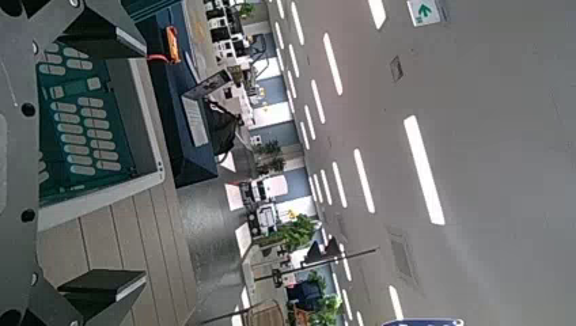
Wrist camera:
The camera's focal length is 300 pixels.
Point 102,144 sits 13.8 in from the camera.
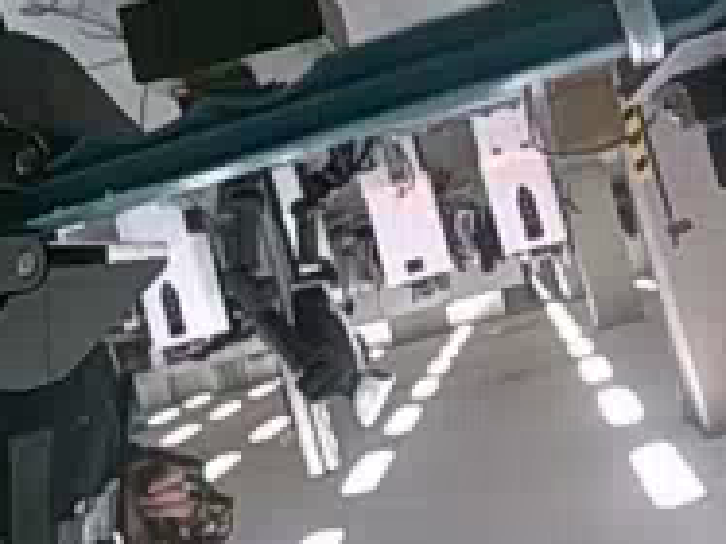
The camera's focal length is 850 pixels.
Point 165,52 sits 99.6 in from the camera.
